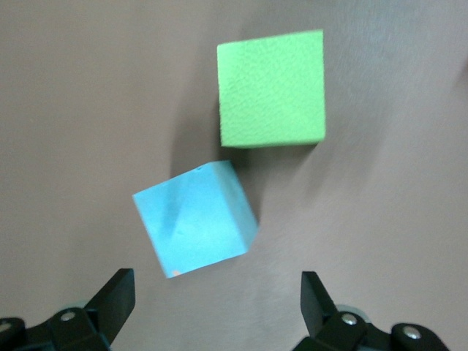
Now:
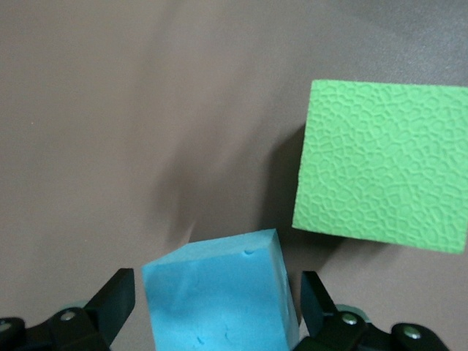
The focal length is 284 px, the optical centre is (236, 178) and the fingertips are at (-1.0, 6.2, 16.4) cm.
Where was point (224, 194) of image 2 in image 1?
[187, 143]
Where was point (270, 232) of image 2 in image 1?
[222, 161]
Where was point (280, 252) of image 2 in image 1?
[233, 176]
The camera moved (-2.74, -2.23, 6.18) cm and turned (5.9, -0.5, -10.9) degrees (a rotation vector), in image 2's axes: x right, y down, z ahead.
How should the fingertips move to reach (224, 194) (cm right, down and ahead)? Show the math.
In image 1: (187, 143)
Lens distortion: small
Without the rotation = (187, 143) rotated by (-5.9, 0.5, 10.9) degrees = (195, 164)
Disparity in y = 164 - 194 = -30 px
Pixels from centre = 164 - 178 = -14 px
Depth = (focal length * move down - pixels from centre * move ahead) / disparity = (284 * (-2.23) - (-14) * 6.18) / (-30) = (-633.32 - (-86.52)) / (-30) = -546.8 / (-30) = 18.2 cm
Right of the camera = (x - centre x) * depth / focal length = (224 - 236) * 18.2 / 284 = -0.8 cm
Down from the camera = (y - centre y) * depth / focal length = (194 - 178) * 18.2 / 284 = 1.0 cm
From the fingertips = (right, down, depth) - fingertips = (-0.8, 1.0, 18.2) - (-1.0, 6.2, 16.4) = (0.2, -5.2, 1.8) cm
Between the fingers? no
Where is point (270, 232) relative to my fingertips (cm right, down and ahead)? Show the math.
In image 1: (222, 161)
Lens distortion: small
Without the rotation = (222, 161) rotated by (-5.9, 0.5, 10.9) degrees = (225, 188)
Disparity in x = 225 - 270 = -45 px
Pixels from centre = 225 - 236 = -11 px
Depth = (focal length * move right - pixels from centre * move ahead) / disparity = (284 * (-2.74) - (-11) * 6.18) / (-45) = (-778.16 - (-67.98)) / (-45) = -710.18 / (-45) = 15.8 cm
Right of the camera = (x - centre x) * depth / focal length = (270 - 236) * 15.8 / 284 = 1.9 cm
Down from the camera = (y - centre y) * depth / focal length = (232 - 178) * 15.8 / 284 = 3.0 cm
From the fingertips = (right, down, depth) - fingertips = (1.9, 3.0, 15.8) - (-1.0, 6.2, 16.4) = (2.9, -3.2, -0.6) cm
Between the fingers? no
